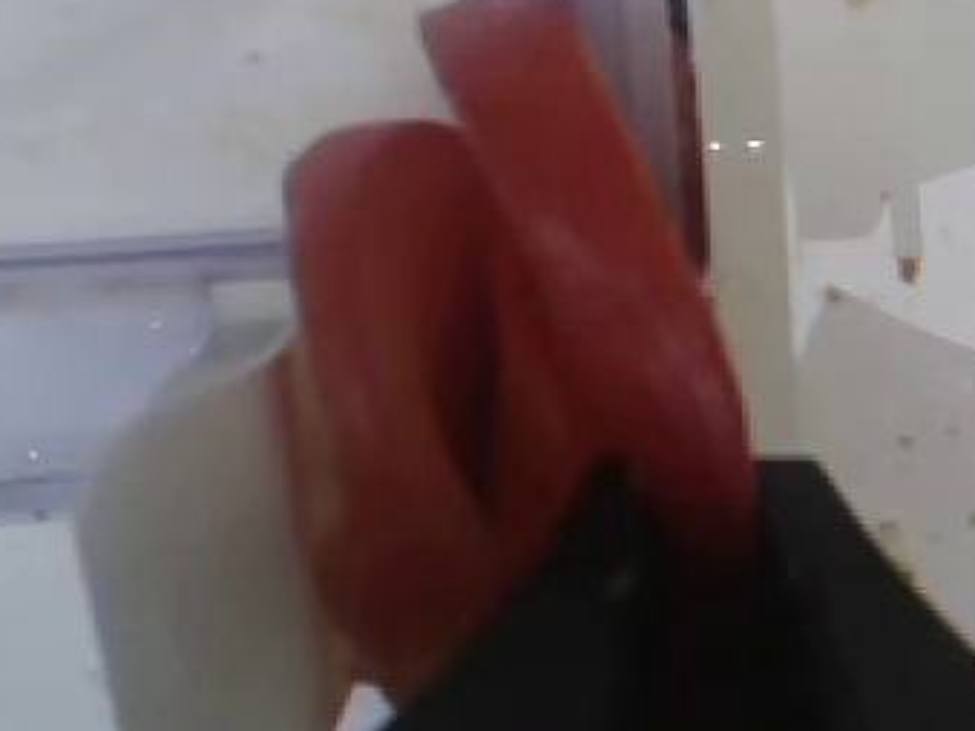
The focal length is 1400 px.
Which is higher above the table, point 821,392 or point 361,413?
point 361,413
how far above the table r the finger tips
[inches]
1.9 in
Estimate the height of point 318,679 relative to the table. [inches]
1.8 in
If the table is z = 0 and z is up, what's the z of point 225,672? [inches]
2.1 in
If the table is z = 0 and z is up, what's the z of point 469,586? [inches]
2.1 in
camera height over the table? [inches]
6.0 in
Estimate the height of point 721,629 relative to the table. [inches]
2.3 in
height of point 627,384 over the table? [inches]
2.1 in
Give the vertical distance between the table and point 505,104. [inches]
1.6 in
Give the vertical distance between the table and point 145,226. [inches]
0.0 in
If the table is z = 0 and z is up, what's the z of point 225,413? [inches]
1.9 in
